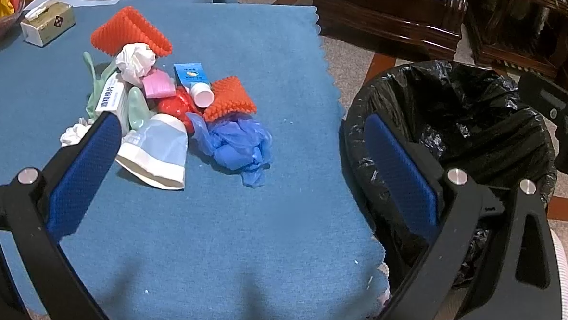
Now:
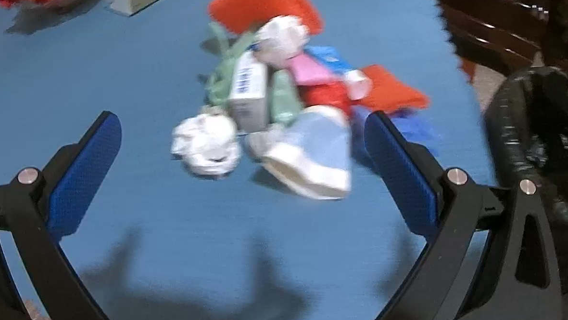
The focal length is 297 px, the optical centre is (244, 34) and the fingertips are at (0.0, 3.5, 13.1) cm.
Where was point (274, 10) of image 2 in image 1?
[127, 38]
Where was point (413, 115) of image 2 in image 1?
[244, 119]
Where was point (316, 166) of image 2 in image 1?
[155, 162]
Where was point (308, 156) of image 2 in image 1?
[147, 154]
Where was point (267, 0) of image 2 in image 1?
[122, 31]
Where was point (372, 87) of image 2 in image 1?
[215, 96]
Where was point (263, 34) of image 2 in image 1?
[118, 59]
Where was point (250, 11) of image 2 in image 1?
[114, 40]
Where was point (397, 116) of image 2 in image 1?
[229, 120]
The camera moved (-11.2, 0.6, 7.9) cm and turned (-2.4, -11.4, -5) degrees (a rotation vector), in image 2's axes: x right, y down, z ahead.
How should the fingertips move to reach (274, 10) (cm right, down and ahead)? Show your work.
In image 1: (127, 38)
Lens distortion: too large to triangulate
Estimated depth: about 33.1 cm
Right of the camera = (x - centre x) * depth / focal length = (274 - 244) * 33.1 / 297 = 3.3 cm
Down from the camera = (y - centre y) * depth / focal length = (10 - 34) * 33.1 / 297 = -2.7 cm
From the fingertips = (right, down, depth) - fingertips = (3.3, -2.7, 33.1) - (0.0, 3.5, 13.1) = (3.3, -6.2, 20.0) cm
Would closing now pinch that exact spot? no
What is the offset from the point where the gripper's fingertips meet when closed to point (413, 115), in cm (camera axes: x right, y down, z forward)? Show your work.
In image 1: (244, 119)
Lens distortion: too large to triangulate
Estimated depth: about 25.7 cm
Right of the camera: about 17.1 cm
Down from the camera: about 8.3 cm
From the fingertips = (right, down, depth) - fingertips = (17.1, 8.3, 25.7) - (0.0, 3.5, 13.1) = (17.1, 4.8, 12.6) cm
Would closing now pinch that exact spot? no
